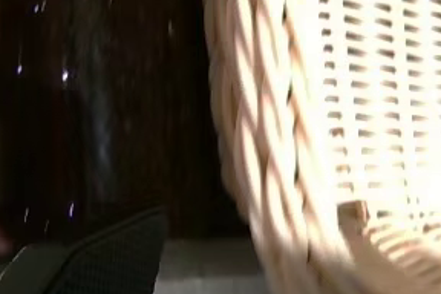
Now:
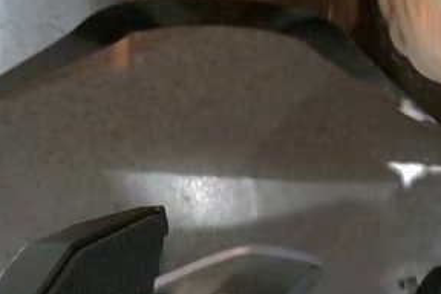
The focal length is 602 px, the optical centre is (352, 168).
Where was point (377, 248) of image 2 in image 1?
out of view
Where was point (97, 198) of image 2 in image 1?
out of view
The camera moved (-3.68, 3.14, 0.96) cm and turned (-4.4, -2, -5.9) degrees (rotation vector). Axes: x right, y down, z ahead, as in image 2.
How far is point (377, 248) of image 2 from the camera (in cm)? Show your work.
In image 1: out of view, so can't triangulate
Estimated depth ≈ 55.6 cm
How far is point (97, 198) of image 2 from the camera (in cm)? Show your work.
In image 1: out of view, so can't triangulate
Estimated depth ≈ 44.9 cm
